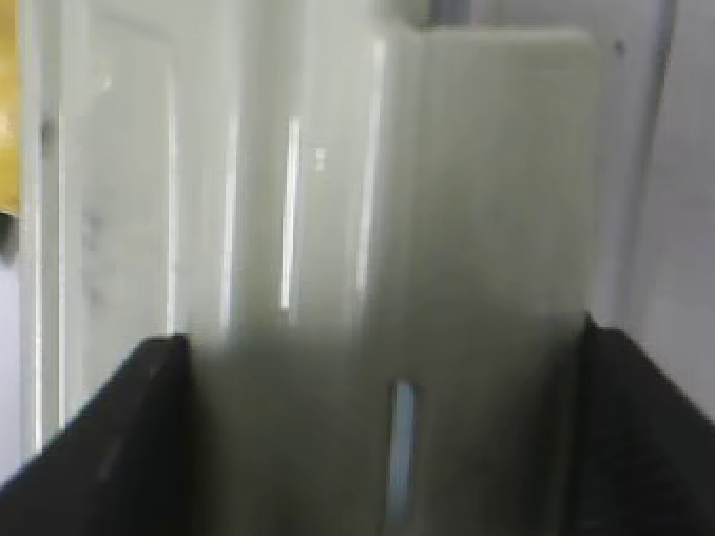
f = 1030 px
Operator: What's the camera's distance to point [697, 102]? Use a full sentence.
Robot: Point [697, 102] sits 14.0 centimetres from the camera.
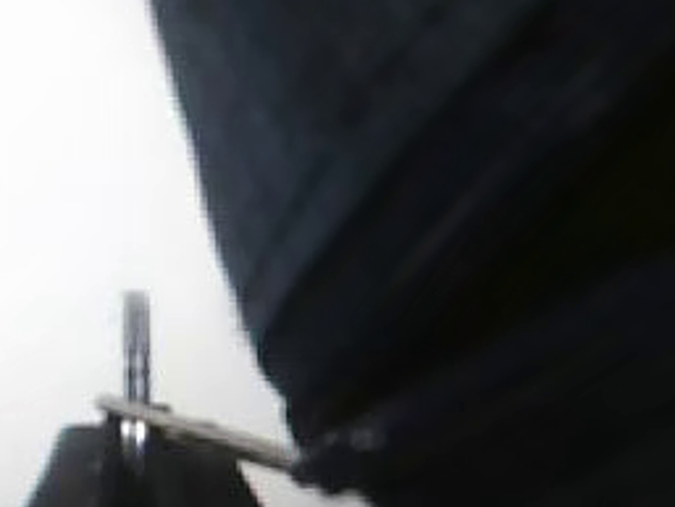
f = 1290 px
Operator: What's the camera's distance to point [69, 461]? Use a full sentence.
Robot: Point [69, 461] sits 10.4 centimetres from the camera.
